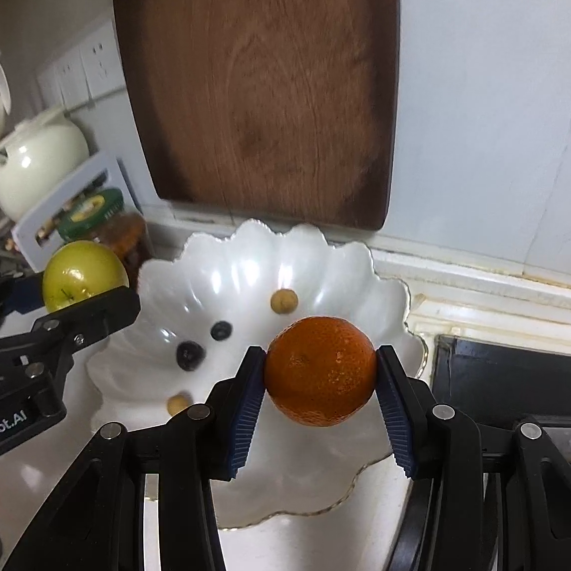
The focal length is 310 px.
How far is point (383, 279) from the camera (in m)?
0.270
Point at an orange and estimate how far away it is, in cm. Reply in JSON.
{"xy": [319, 363], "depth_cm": 10.3}
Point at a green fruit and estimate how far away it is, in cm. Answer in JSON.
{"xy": [84, 268], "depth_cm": 10.8}
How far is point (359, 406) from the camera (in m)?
0.104
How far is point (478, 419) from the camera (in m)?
0.221
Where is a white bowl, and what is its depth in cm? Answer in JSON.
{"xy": [300, 471], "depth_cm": 19.1}
